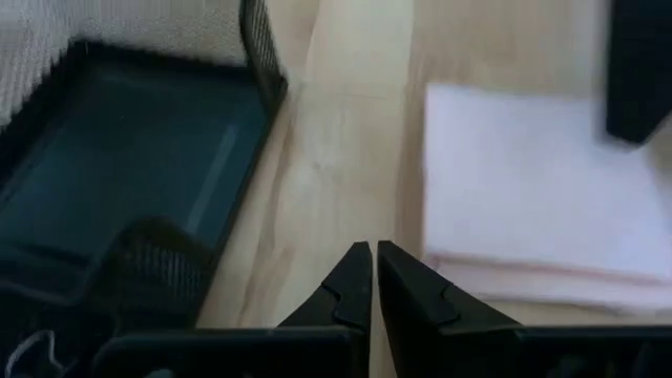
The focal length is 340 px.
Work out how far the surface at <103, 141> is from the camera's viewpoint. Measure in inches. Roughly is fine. ~6 inches
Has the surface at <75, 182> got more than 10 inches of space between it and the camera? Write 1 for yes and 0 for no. 0
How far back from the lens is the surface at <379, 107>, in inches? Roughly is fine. ~6 inches
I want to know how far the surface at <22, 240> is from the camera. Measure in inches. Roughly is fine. ~5 inches
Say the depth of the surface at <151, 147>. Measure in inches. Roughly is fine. ~5 inches
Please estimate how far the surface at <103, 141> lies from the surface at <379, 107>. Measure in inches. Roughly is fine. ~5 inches
